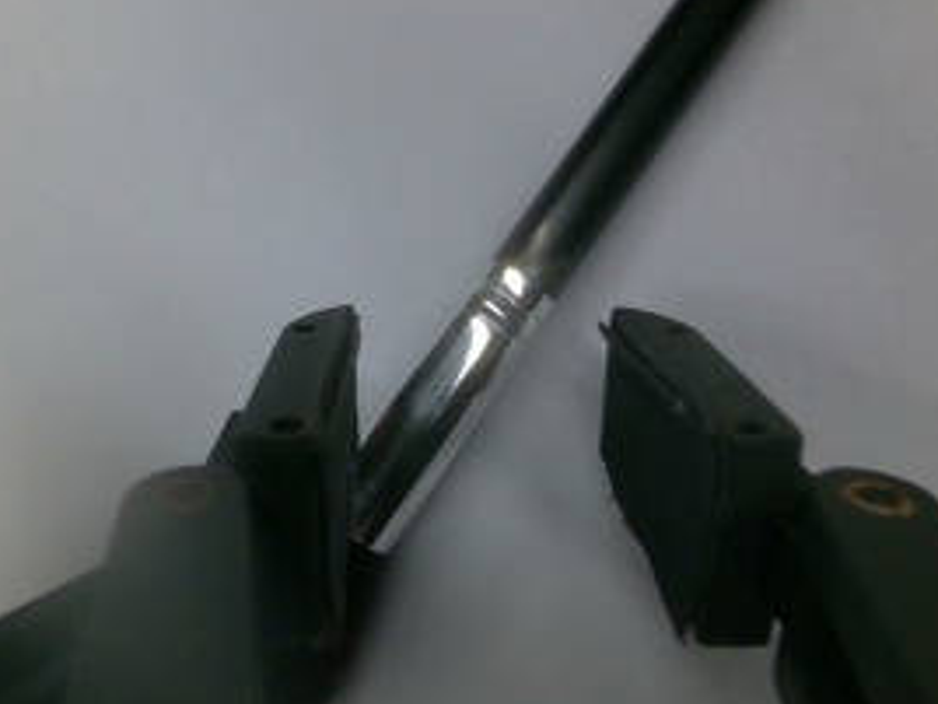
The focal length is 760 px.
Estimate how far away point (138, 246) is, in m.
0.142
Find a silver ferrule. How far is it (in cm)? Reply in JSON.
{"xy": [456, 411], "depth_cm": 11.4}
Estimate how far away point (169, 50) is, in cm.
15.0
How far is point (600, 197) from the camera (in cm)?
11.8
